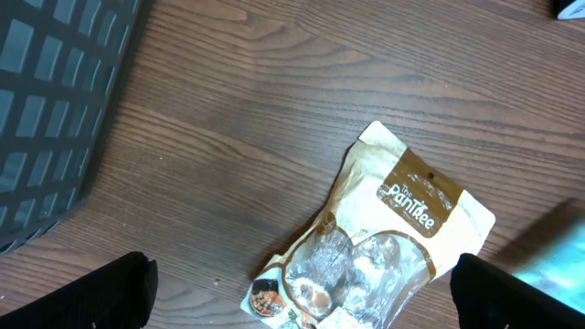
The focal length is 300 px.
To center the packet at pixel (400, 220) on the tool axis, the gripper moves 101 millimeters right and 97 millimeters down.
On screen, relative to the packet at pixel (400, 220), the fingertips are lower.
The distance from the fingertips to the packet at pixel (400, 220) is 210 millimeters.
